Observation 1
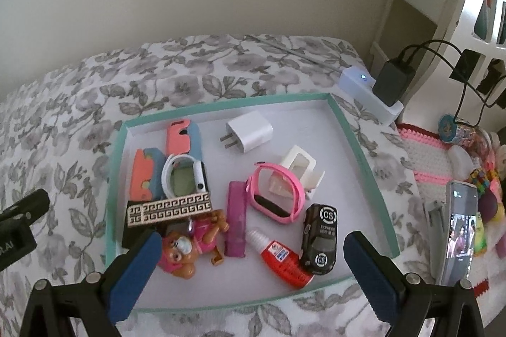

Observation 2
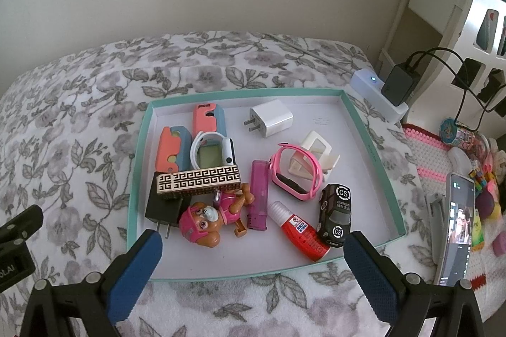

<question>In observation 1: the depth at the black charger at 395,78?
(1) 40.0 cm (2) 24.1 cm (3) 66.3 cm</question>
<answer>(2)</answer>
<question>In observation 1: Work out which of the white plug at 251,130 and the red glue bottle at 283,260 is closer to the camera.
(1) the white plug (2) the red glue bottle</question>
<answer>(2)</answer>
